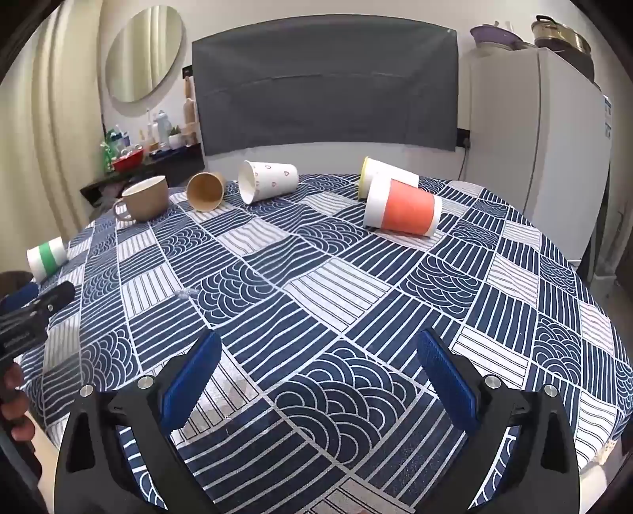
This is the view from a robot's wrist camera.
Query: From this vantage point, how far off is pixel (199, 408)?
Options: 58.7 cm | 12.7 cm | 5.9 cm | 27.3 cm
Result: 12.7 cm
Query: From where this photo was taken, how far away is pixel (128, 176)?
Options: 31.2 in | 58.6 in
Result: 31.2 in
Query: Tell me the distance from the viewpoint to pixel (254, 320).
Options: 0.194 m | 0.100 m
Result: 0.194 m
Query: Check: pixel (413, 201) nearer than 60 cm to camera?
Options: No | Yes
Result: Yes
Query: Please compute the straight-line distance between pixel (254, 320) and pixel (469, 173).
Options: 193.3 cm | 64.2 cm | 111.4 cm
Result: 111.4 cm
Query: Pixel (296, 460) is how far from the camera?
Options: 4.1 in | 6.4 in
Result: 4.1 in
